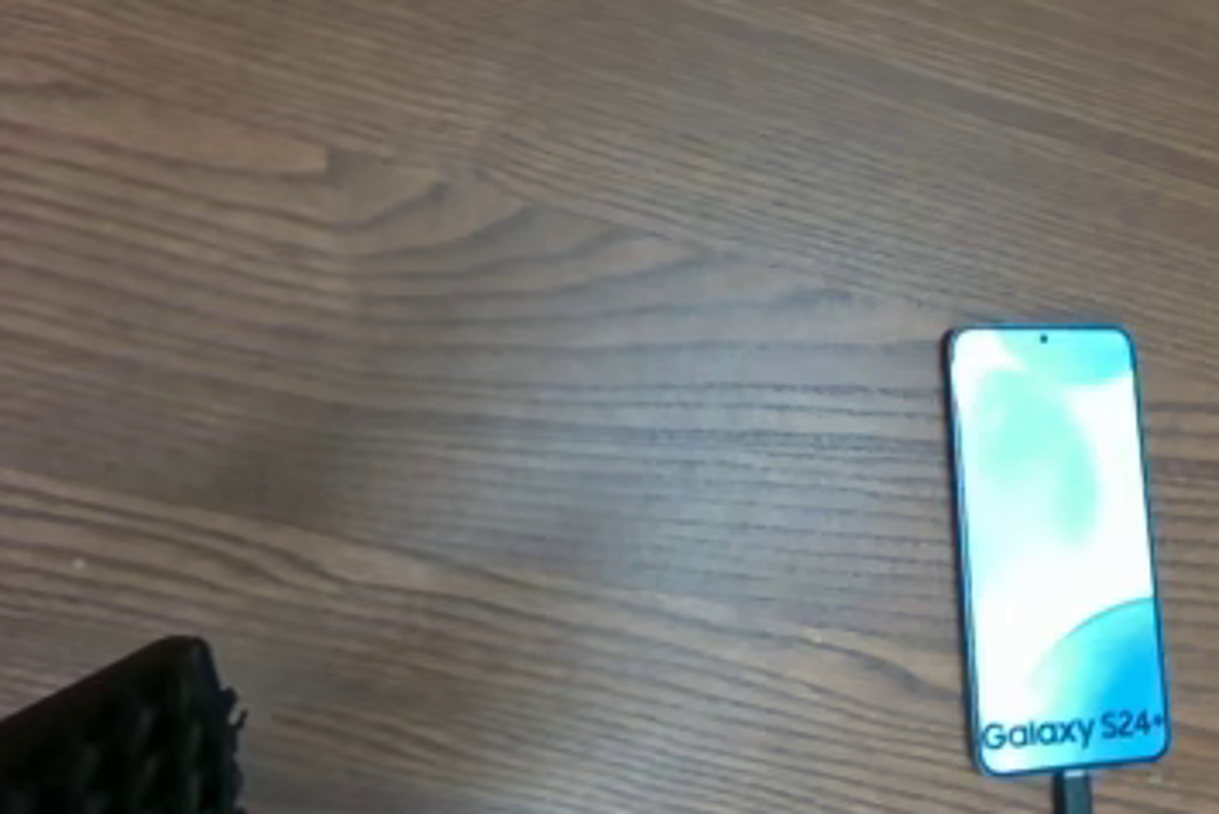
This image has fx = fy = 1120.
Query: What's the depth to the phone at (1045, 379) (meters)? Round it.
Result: 0.41 m.
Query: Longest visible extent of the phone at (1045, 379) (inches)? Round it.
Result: 6 in.
